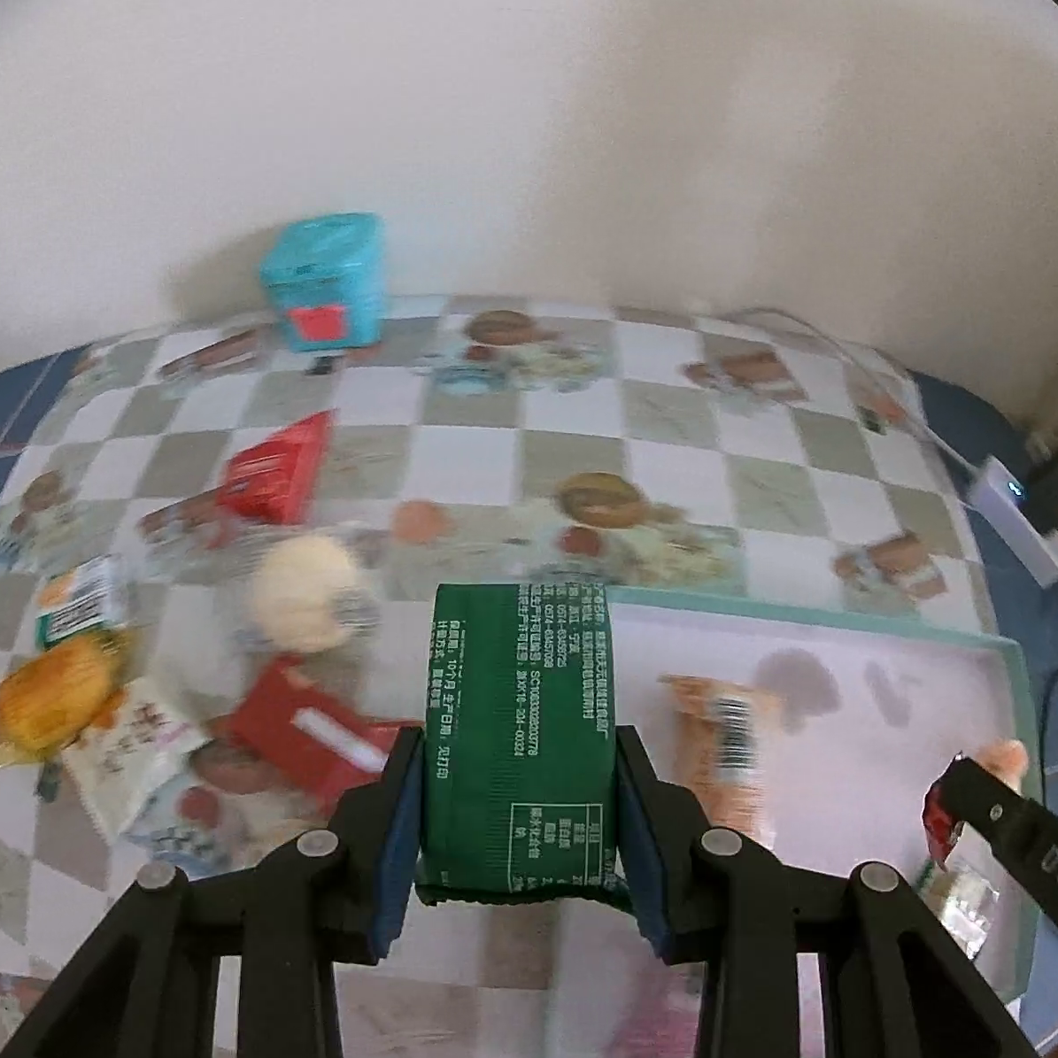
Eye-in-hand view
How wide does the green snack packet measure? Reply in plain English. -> A gripper closing on the green snack packet needs an opening of about 4 centimetres.
